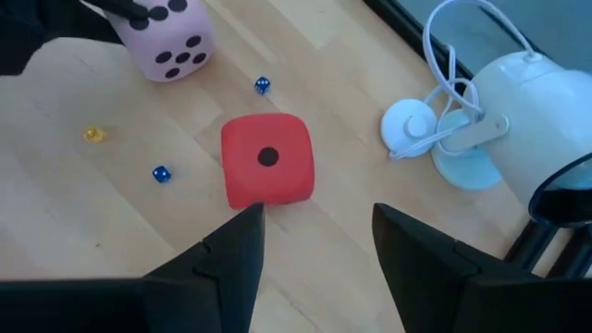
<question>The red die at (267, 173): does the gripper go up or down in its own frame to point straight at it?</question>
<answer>down</answer>
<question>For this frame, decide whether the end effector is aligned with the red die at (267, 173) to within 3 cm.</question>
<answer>no</answer>
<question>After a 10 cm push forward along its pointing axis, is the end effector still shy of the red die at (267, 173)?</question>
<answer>yes</answer>
